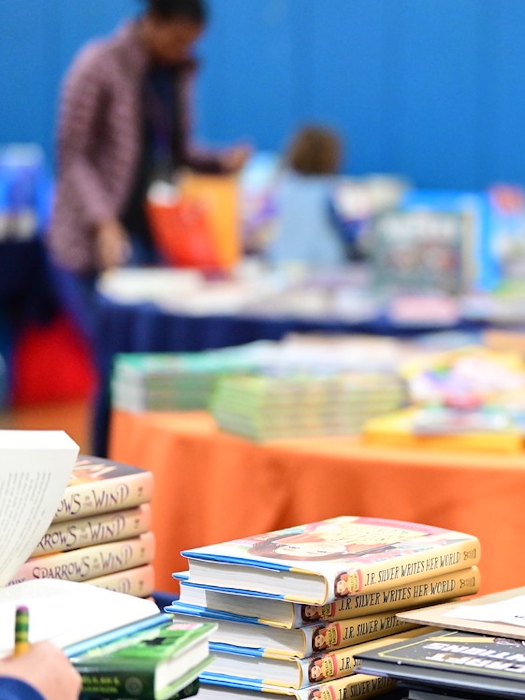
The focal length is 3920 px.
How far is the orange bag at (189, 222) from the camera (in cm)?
1053.5
